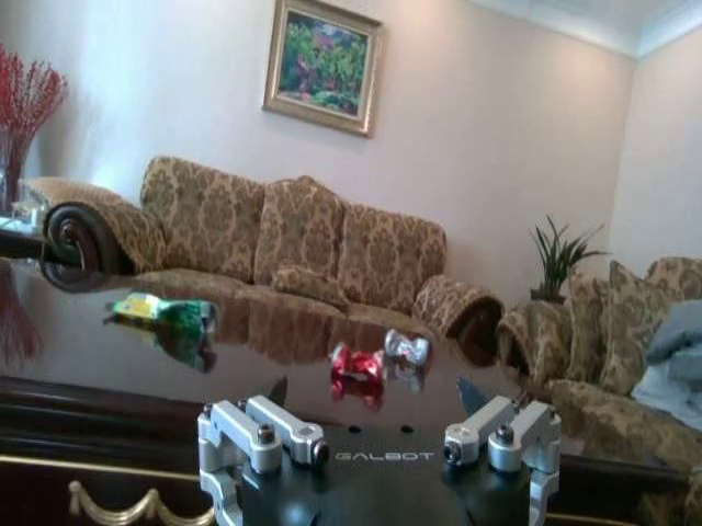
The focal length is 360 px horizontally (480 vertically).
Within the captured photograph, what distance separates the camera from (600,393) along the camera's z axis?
4.562 feet

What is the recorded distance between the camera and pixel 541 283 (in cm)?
301.3

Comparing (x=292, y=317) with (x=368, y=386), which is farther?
(x=292, y=317)

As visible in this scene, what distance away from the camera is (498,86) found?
288.6 cm

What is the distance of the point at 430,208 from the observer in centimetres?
284.6

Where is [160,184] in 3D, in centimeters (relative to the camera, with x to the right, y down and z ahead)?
(-122.9, -39.0, 223.3)

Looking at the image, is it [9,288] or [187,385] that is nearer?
[187,385]

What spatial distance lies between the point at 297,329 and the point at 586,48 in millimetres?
3223

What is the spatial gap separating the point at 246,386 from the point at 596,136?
3.441m

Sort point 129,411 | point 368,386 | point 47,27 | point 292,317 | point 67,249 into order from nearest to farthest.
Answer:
point 129,411
point 368,386
point 292,317
point 67,249
point 47,27

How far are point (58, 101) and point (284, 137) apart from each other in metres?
1.497

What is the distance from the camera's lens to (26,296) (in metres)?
0.859

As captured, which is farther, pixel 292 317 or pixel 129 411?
pixel 292 317

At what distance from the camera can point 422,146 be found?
9.229ft

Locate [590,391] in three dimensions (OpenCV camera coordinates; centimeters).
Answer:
(93.4, 37.3, 140.5)

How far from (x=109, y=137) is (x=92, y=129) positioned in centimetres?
11.0

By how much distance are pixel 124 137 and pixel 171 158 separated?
0.493 metres

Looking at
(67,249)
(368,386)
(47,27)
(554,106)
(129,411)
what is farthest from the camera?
(554,106)

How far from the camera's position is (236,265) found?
7.440 feet

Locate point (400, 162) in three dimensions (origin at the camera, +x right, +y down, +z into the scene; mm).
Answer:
(355, -614, 2791)

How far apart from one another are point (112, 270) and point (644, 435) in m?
2.188

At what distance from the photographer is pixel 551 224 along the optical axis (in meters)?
2.846

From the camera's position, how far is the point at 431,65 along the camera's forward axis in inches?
109.95
